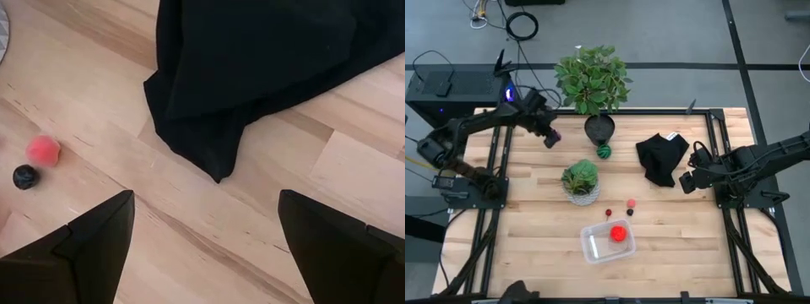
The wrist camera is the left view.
Question: Is the point at x=110, y=167 less than 20cm from the camera? Answer yes or no.
Answer: No.

Question: I want to know how far the point at x=326, y=50 is from the camera. Give it in cm. A rough figure will do.
Answer: 20

Question: Of the two, the point at x=333, y=251 and the point at x=190, y=59, which one is farther back?
Answer: point at x=190, y=59

Question: Please tell me the depth of the point at x=338, y=59 as seen from the camera. Give it in cm. A rough figure will do.
Answer: 21

Question: Give the depth of the point at x=238, y=287 relative to the camera. Give it in cm. A rough figure will do.
Answer: 24

Question: So how far away from us is the point at x=210, y=231 in this picture? Give it in cm. A rough figure will do.
Answer: 25

Question: how far between the point at x=333, y=251 and the point at x=110, y=167
Give it in cm. A rough figure will do.
Answer: 23

